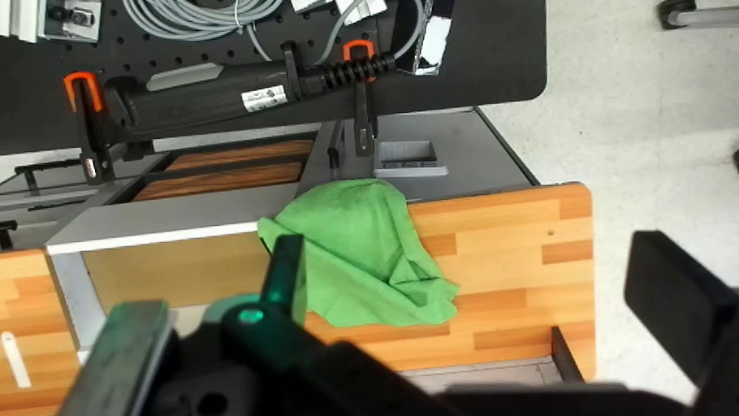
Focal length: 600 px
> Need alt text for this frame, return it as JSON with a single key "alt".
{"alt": "Wrist camera view of a workspace with a cloth draped over a wooden surface, a black board holding clamps and cable, and a pale floor"}
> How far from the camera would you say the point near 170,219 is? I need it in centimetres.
85.5 centimeters or so.
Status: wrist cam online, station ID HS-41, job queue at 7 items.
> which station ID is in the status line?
The station ID is HS-41.
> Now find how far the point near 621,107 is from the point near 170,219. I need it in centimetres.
I'd say 94.4 centimeters.
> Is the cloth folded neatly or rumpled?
Rumpled, not neatly folded
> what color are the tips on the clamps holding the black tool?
The clamp tips are orange.
